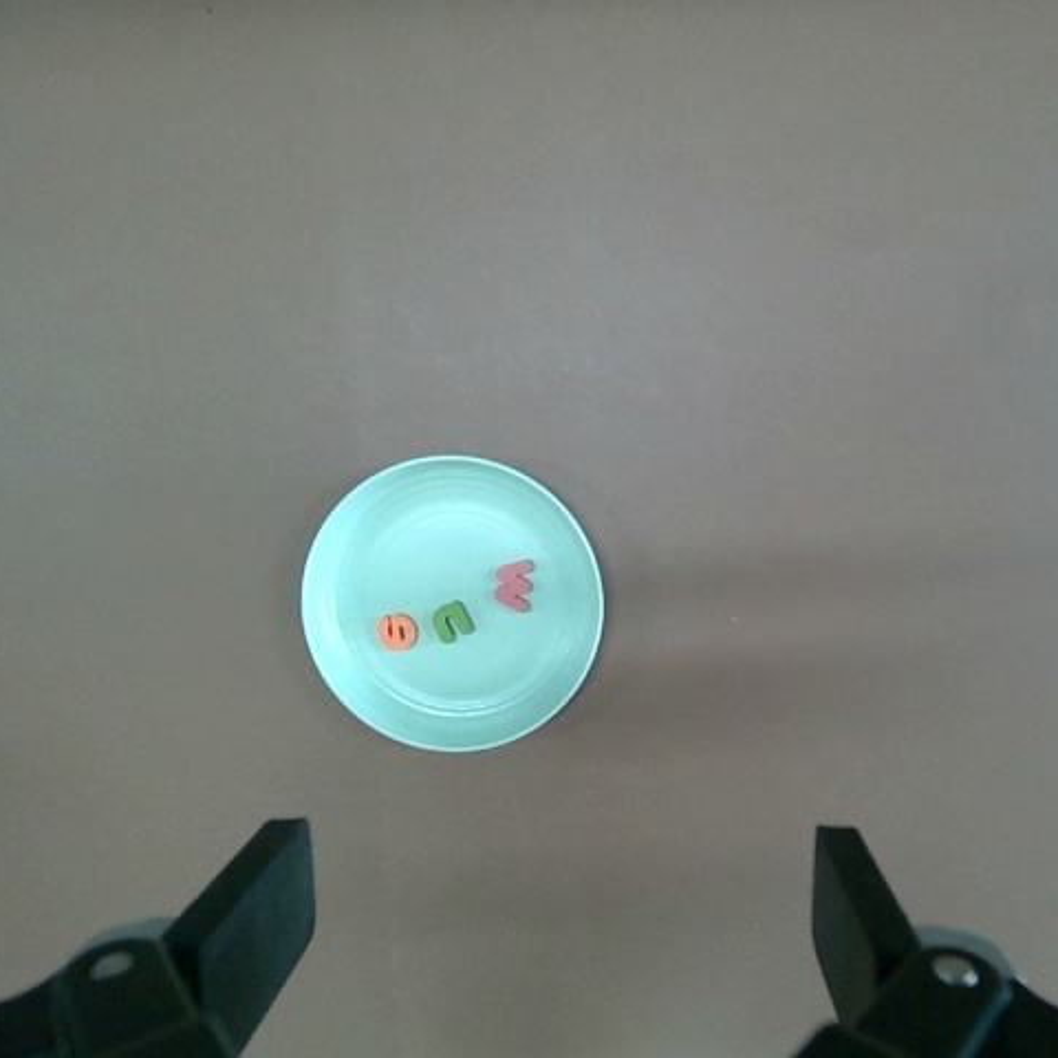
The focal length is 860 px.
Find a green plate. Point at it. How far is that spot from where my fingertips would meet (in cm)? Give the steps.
Where the fingertips would meet: at (571, 843), depth ≈ 16.4 cm
Green plate: at (422, 693), depth ≈ 58.3 cm
Forward = object depth − fingertip depth = 58.3 − 16.4 = 41.9 cm
Right of the fingertips ≈ -13.0 cm
Down from the fingertips ≈ 5.0 cm
Distance = √(forward² + right² + down²) = √(41.9² + (-13.0)² + 5.0²) = 44.2 cm
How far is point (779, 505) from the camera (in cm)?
58.1
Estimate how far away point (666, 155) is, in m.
0.555
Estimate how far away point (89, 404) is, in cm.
56.8
